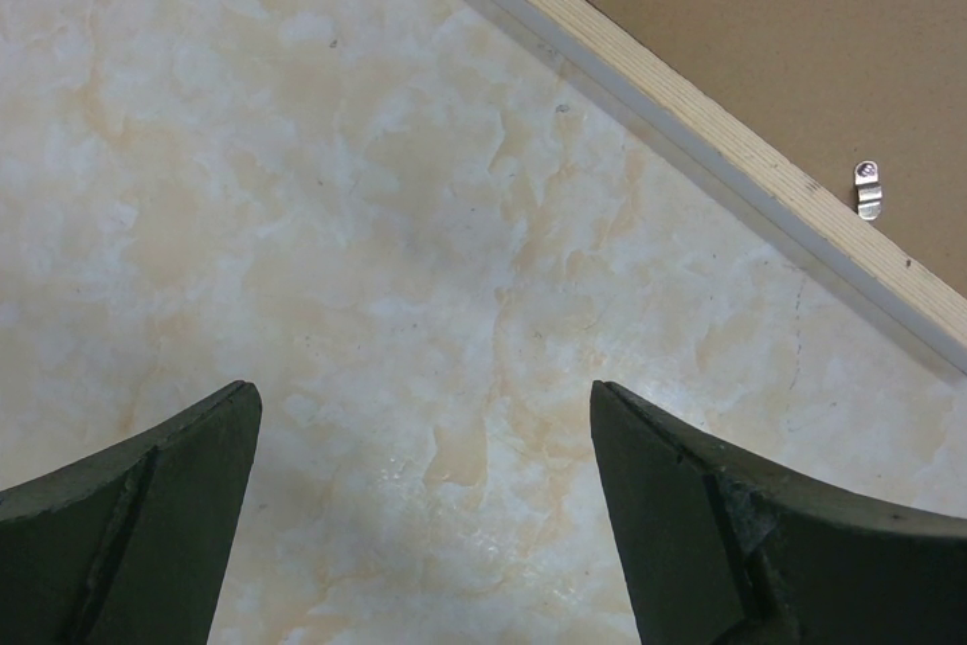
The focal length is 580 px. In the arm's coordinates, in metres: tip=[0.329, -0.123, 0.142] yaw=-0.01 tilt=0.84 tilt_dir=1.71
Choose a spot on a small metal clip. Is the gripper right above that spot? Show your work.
Small metal clip: at (870, 194)
Spot straight below the gripper: (465, 354)
Gap right in the picture ≈ 0.163 m
Gap up in the picture ≈ 0.070 m
Picture right, in the arm's axes = (cos(yaw), sin(yaw)) = (cos(-0.01), sin(-0.01)) = (1.000, -0.010)
Picture up, in the arm's axes = (-sin(yaw), cos(yaw)) = (0.010, 1.000)
Move = gap right × picture right + gap up × picture up = 0.163 × (1.000, -0.010) + 0.070 × (0.010, 1.000) = (0.164, 0.068) m
Target = tip + move = (0.329, -0.123) + (0.164, 0.068) = (0.493, -0.055) m
Length of the move = √(0.164² + 0.068²) = 0.178 m
Lined up (within 0.02 m)? 0.178 ≥ 0.02, so no
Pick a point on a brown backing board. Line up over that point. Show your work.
Brown backing board: at (846, 77)
Spot straight below the gripper: (465, 354)
Gap right in the picture ≈ 0.154 m
Gap up in the picture ≈ 0.117 m
Picture right, in the arm's axes = (cos(yaw), sin(yaw)) = (cos(-0.01), sin(-0.01)) = (1.000, -0.010)
Picture up, in the arm's axes = (-sin(yaw), cos(yaw)) = (0.010, 1.000)
Move = gap right × picture right + gap up × picture up = 0.154 × (1.000, -0.010) + 0.117 × (0.010, 1.000) = (0.155, 0.115) m
Target = tip + move = (0.329, -0.123) + (0.155, 0.115) = (0.484, -0.008) m
Length of the move = √(0.155² + 0.115²) = 0.193 m
Lined up already (within 0.02 m)? 0.193 ≥ 0.02, so no
